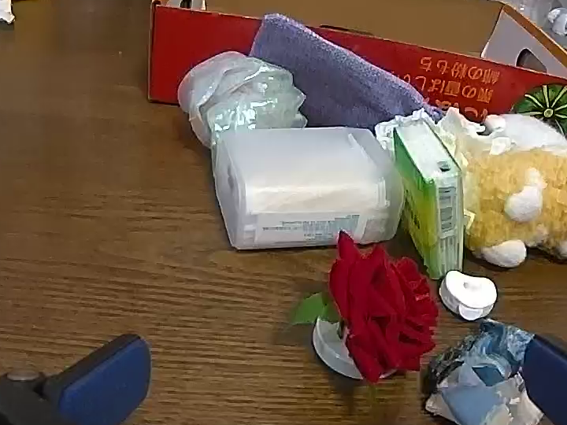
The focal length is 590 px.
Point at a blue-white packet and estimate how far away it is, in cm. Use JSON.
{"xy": [487, 388], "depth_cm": 21.2}
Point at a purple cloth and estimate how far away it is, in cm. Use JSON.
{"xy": [334, 77], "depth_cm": 34.2}
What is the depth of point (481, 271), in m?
0.311
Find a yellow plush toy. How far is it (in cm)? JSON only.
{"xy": [539, 195], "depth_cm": 29.5}
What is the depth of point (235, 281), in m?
0.267
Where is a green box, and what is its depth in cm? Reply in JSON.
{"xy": [432, 187], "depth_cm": 26.0}
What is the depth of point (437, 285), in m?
0.292
